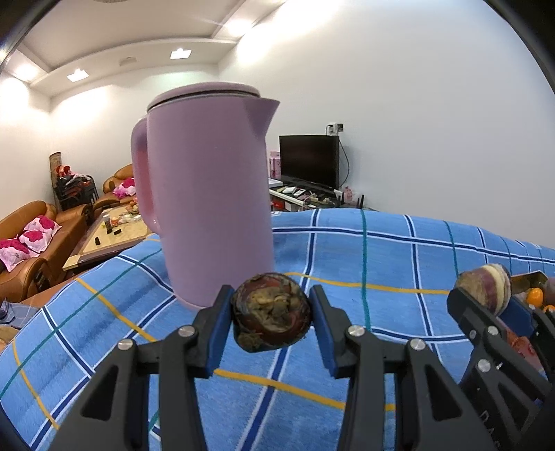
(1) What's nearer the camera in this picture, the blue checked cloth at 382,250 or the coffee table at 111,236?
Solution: The blue checked cloth
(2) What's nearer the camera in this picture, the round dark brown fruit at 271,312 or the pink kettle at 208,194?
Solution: The round dark brown fruit
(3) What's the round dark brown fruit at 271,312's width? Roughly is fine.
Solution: 4 cm
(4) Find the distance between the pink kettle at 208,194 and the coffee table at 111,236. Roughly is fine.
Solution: 152 cm
